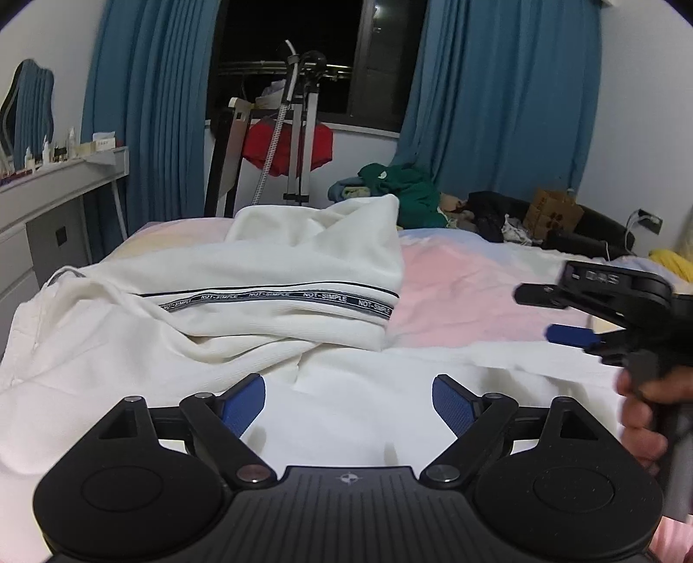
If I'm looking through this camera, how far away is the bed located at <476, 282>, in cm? 53.9 cm
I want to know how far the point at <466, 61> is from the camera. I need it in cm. 137.0 cm
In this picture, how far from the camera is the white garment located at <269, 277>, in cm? 32.8 cm
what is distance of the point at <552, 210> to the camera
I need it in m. 1.621 m
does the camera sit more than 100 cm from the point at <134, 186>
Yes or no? yes
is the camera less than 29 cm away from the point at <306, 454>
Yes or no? yes
